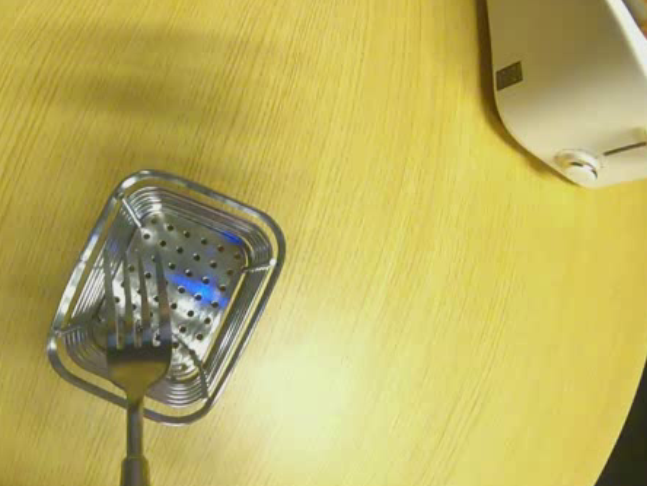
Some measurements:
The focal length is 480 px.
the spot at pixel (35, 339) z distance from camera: 0.24 m
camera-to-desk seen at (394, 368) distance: 0.29 m
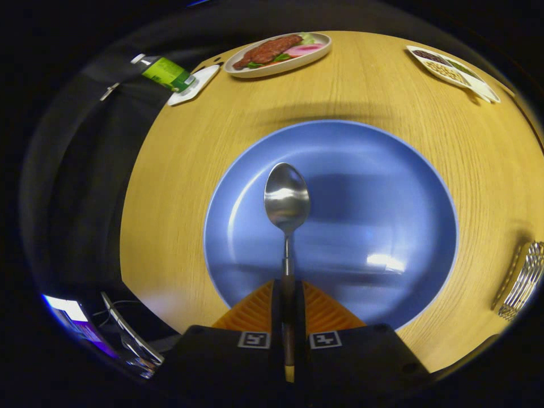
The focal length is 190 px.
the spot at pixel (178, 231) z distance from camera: 0.24 m
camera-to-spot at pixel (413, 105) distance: 0.13 m
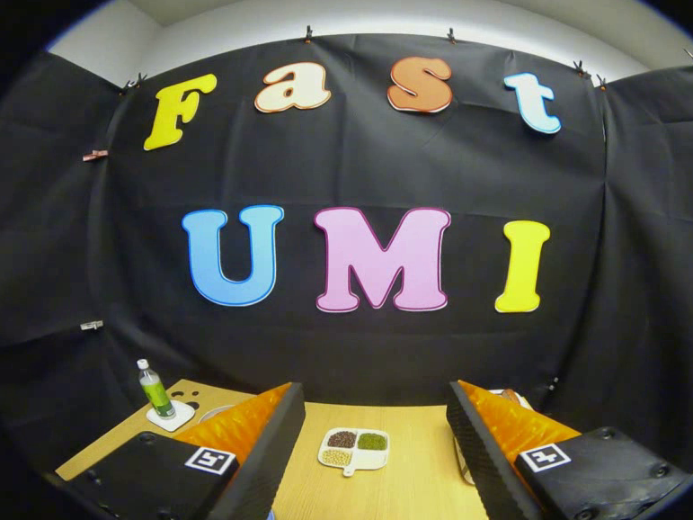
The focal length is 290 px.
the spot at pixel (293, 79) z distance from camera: 0.76 m
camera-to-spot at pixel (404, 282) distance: 0.77 m
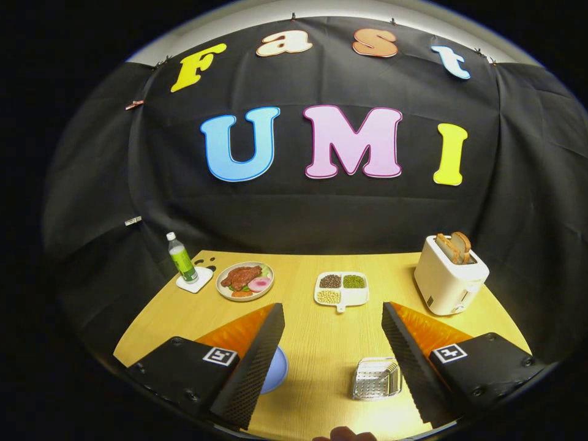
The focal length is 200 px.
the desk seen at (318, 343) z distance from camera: 0.38 m
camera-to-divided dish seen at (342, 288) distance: 0.55 m
